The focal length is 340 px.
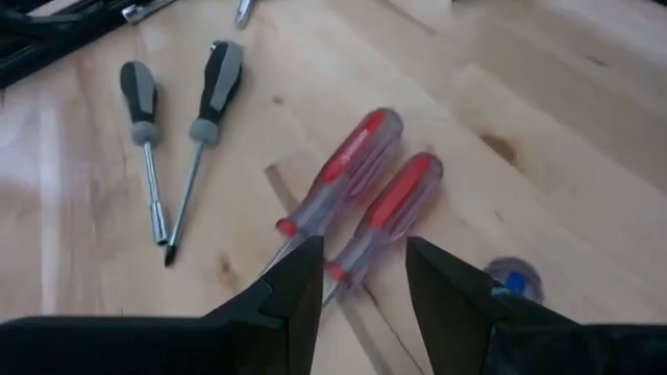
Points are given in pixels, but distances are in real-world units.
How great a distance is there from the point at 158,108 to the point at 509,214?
30.2cm

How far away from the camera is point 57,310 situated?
224 mm

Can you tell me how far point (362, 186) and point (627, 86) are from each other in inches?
7.13

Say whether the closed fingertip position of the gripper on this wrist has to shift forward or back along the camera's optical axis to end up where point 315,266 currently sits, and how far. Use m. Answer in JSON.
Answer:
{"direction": "back", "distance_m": 0.028}

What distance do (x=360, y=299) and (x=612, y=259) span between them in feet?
0.42

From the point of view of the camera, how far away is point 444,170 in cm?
21.1

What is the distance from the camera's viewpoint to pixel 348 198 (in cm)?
19.3

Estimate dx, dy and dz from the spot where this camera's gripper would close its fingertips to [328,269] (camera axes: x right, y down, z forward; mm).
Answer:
(-14, 23, 64)

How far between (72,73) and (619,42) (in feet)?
1.71

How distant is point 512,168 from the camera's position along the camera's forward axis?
20.1 centimetres

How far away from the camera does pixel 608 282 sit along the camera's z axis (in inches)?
6.29

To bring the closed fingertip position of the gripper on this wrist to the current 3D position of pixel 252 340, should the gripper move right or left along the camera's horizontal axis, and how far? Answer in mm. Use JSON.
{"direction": "left", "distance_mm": 20}

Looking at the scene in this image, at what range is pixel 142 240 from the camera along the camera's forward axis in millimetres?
238

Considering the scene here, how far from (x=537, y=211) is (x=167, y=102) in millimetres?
312

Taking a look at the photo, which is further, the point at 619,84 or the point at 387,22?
the point at 387,22

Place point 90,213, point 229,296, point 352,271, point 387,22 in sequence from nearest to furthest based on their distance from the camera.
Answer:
1. point 352,271
2. point 229,296
3. point 90,213
4. point 387,22

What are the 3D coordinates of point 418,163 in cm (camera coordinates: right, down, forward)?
(4.7, -1.4, 19.0)

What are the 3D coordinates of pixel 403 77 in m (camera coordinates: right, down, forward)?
(0.053, -0.086, 0.259)

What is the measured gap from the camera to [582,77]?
0.22 m

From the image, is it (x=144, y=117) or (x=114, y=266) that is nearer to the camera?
(x=114, y=266)

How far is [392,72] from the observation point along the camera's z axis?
0.871 feet

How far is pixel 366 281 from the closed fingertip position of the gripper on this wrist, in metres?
0.09

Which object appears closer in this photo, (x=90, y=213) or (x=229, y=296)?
(x=229, y=296)

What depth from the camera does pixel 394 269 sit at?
18.7cm

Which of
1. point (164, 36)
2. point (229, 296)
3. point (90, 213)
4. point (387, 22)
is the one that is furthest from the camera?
point (164, 36)

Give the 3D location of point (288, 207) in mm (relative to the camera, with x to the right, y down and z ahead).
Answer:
(-31, 13, 223)

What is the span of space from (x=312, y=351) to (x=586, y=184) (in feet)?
0.60
